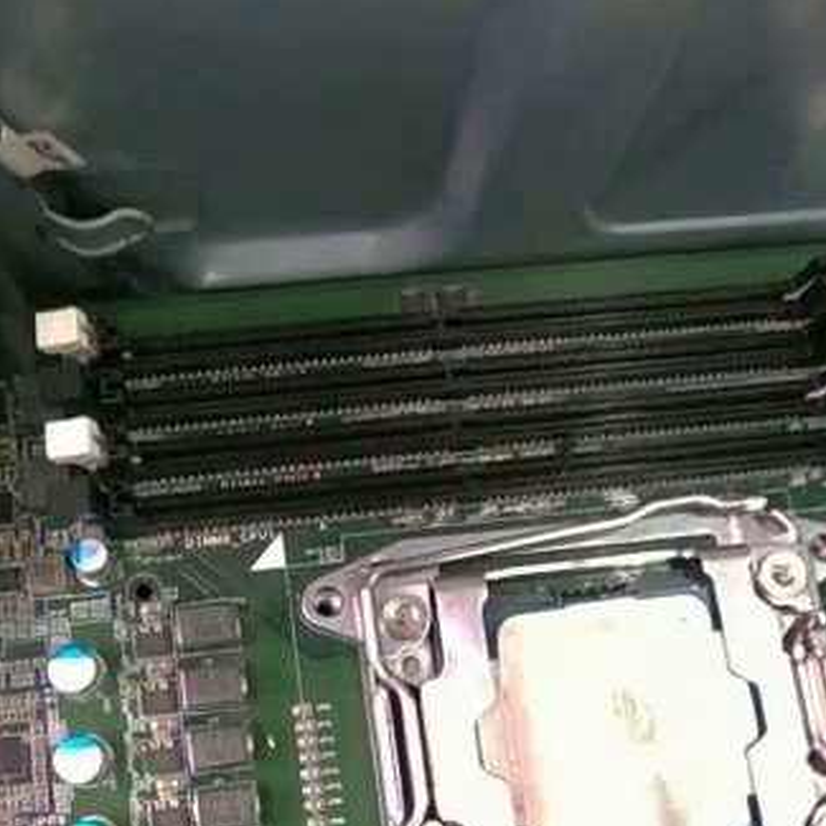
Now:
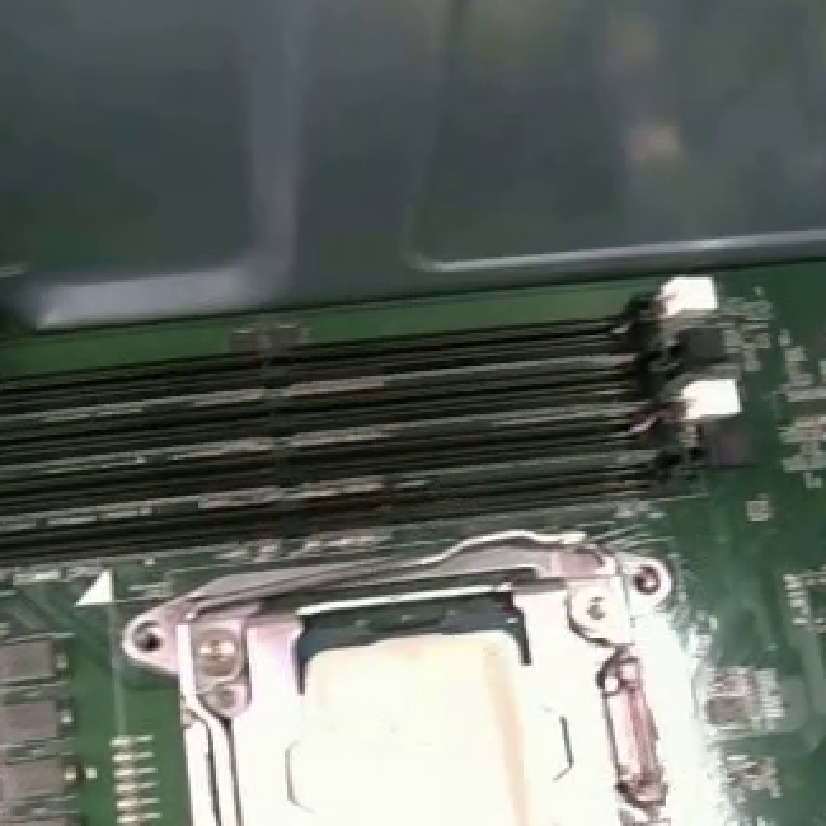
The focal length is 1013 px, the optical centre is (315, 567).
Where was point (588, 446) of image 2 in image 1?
[763, 412]
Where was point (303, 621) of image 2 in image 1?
[489, 586]
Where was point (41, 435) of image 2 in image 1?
[211, 395]
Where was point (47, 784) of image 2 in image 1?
[227, 753]
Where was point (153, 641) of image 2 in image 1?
[328, 607]
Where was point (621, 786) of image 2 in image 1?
[813, 754]
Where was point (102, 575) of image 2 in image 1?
[275, 539]
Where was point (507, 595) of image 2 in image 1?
[693, 561]
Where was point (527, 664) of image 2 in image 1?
[716, 630]
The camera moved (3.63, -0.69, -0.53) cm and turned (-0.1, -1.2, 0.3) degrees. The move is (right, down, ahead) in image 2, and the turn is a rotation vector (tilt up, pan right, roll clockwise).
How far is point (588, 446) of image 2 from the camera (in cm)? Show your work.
In image 1: (763, 412)
Lens distortion: small
Without the rotation = (763, 412) rotated by (0.1, 1.2, -0.3) degrees = (788, 406)
Parallax in x = 788 − 588 = 200 px
Pixels from centre = 788 − 315 = 473 px
Depth = (focal length × move right − pixels from centre × move ahead) / parallax = (1013 × 3.63 − 473 × (-0.53)) / 200 = (3677.19 − (-250.69)) / 200 = 3927.88 / 200 = 19.6 cm
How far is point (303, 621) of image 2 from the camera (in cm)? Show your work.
In image 1: (489, 586)
Lens distortion: small
Without the rotation = (489, 586) rotated by (0.1, 1.2, -0.3) degrees = (511, 583)
Parallax in x = 511 − 303 = 208 px
Pixels from centre = 511 − 315 = 196 px
Depth = (focal length × move right − pixels from centre × move ahead) / parallax = (1013 × 3.63 − 196 × (-0.53)) / 208 = (3677.19 − (-103.88)) / 208 = 3781.07 / 208 = 18.2 cm
